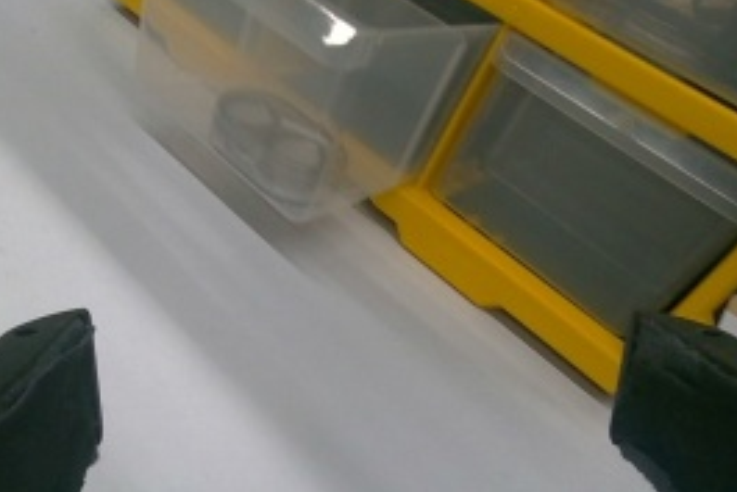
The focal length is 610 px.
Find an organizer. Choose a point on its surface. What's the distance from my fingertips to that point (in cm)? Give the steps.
Where the fingertips would meet: pixel (352, 332), depth ≈ 11.2 cm
Organizer: pixel (304, 68), depth ≈ 21.0 cm
Ahead = object depth - fingertip depth = 21.0 - 11.2 = 9.8 cm
Right of the fingertips ≈ -0.9 cm
Down from the fingertips ≈ -8.6 cm
Straight-line distance = √(ahead² + right² + down²) = √(9.8² + (-0.9)² + (-8.6)²) = 13.1 cm
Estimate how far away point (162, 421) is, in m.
0.181
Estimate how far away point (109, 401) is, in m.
0.179
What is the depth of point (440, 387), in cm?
23.4
